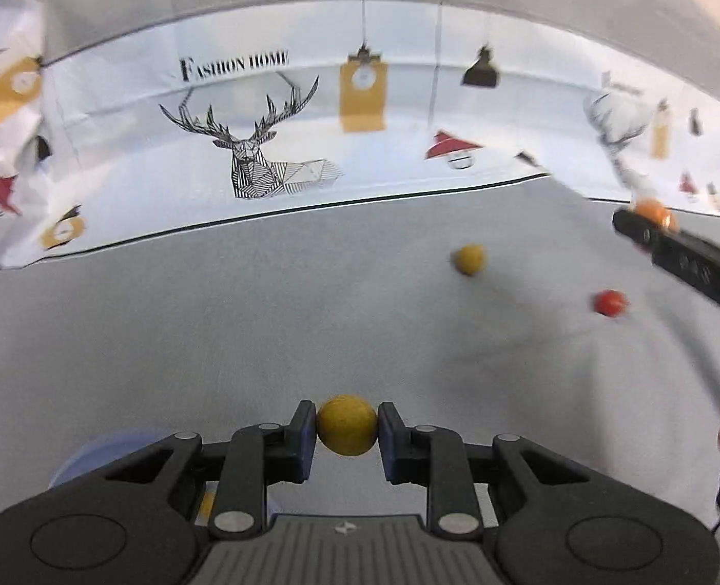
depth reading for the yellow fruit located at (347, 424) ... 12.4 cm
camera range to the grey counter located at (206, 335) ... 28.8 cm
pixel (221, 460) depth value ... 8.6 cm
pixel (433, 43) z distance from camera ... 39.8 cm
measured distance pixel (433, 43) to the yellow fruit located at (347, 424) ... 46.0 cm
camera distance difference pixel (69, 260) vs pixel (152, 437) ... 9.5 cm
camera range to pixel (485, 265) ... 36.1 cm
pixel (152, 357) depth from viewpoint ... 26.9 cm
